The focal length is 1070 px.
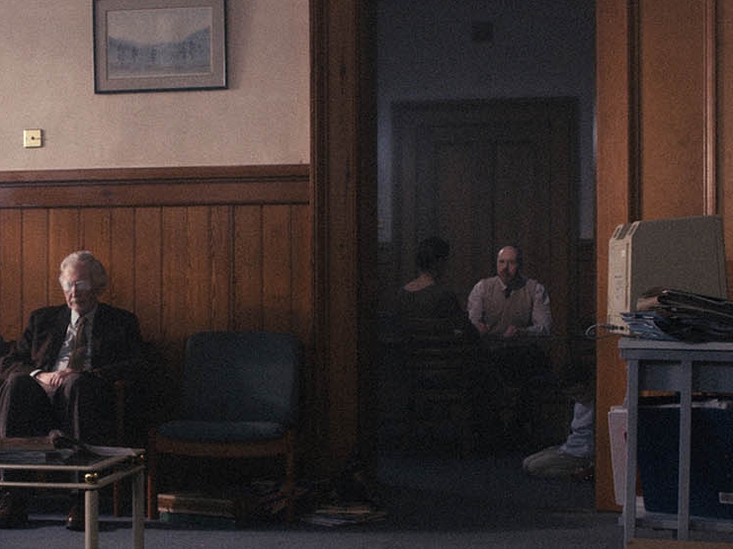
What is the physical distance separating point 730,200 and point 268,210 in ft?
6.05

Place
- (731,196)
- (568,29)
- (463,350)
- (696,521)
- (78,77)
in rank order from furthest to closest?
1. (568,29)
2. (463,350)
3. (78,77)
4. (731,196)
5. (696,521)

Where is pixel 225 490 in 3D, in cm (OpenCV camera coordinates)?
(-52, 81, 399)

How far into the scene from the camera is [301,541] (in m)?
3.57

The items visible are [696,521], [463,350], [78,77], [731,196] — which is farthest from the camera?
[463,350]

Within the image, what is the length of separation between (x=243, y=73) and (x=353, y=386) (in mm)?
1383

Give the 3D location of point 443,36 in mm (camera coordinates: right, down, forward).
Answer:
(561, -1735, 7879)

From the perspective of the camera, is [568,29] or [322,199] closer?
[322,199]

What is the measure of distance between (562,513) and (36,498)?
2.10m

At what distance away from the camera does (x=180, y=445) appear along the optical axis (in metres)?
3.93

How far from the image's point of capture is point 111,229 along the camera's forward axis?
15.2ft

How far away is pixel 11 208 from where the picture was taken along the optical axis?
471cm

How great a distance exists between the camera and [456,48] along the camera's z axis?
25.8 feet

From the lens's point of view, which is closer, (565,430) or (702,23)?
(702,23)

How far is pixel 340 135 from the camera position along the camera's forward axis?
4.42 meters

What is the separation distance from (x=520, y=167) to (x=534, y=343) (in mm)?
1953

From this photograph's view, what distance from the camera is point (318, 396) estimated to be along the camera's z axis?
442 centimetres

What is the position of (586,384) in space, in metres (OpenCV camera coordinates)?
(1.09, 0.55, 5.27)

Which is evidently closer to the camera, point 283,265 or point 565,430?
point 283,265

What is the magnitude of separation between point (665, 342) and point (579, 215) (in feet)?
17.0

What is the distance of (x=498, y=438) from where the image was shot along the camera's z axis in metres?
6.02

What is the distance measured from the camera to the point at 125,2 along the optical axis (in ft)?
15.2

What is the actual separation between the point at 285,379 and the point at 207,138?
111 cm
